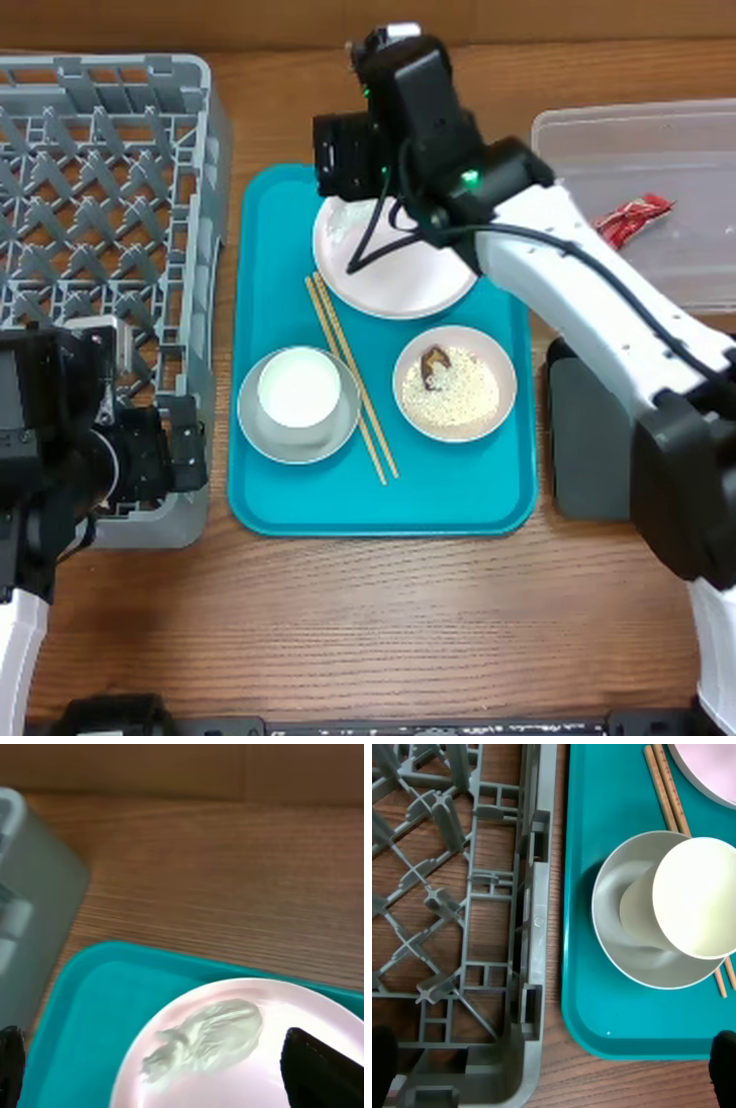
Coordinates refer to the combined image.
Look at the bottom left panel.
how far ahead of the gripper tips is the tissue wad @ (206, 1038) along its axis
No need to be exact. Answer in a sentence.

Looking down the gripper's axis, the fingertips are behind the tissue wad @ (206, 1038) by 0.09 m.

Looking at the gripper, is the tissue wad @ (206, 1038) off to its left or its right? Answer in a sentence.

Horizontally, the tissue wad @ (206, 1038) is offset from the gripper to the right.

